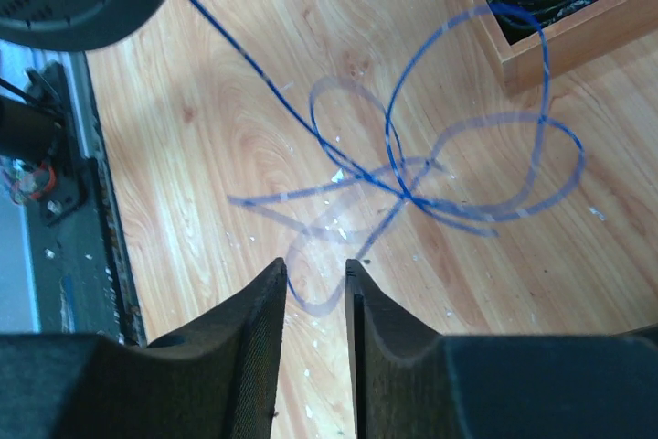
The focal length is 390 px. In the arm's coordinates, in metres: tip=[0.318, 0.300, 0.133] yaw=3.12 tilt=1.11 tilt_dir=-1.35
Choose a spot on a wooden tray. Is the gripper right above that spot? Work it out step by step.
Wooden tray: pixel (611, 22)
Going straight down, the gripper lands at: (402, 278)
Error right in the image ≈ 0.120 m
Error up in the image ≈ 0.122 m
Image right, in the arm's axes = (cos(yaw), sin(yaw)) = (cos(3.12), sin(3.12)) = (-1.000, 0.022)
Image up, in the arm's axes = (-sin(yaw), cos(yaw)) = (-0.022, -1.000)
Move = error right · image right + error up · image up = 0.120 · (-1.000, 0.022) + 0.122 · (-0.022, -1.000) = (-0.123, -0.119) m
Target = tip + move = (0.318, 0.300) + (-0.123, -0.119) = (0.195, 0.181) m
Distance to move = √((-0.123)² + (-0.119)²) = 0.171 m
Lined up (within 0.02 m)? 0.171 ≥ 0.02, so no
